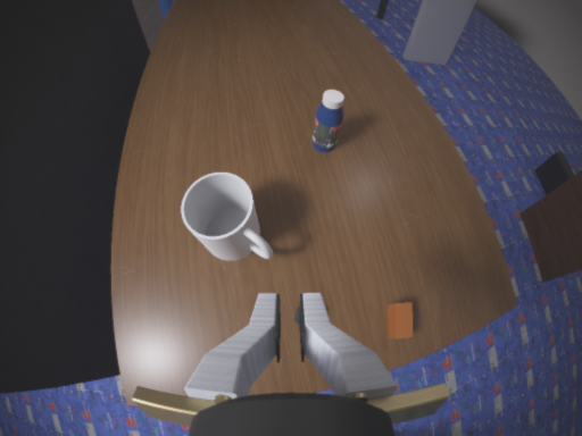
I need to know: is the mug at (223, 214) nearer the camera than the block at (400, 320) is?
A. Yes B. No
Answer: B
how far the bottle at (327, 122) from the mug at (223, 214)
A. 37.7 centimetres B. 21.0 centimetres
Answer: B
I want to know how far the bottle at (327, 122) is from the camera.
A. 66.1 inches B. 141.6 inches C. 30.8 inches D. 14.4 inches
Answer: D
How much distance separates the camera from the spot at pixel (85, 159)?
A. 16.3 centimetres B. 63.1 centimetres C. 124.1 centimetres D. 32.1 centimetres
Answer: B
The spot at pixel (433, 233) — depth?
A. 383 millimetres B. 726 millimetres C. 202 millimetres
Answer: A
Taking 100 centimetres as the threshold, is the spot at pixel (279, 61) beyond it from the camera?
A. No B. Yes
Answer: A
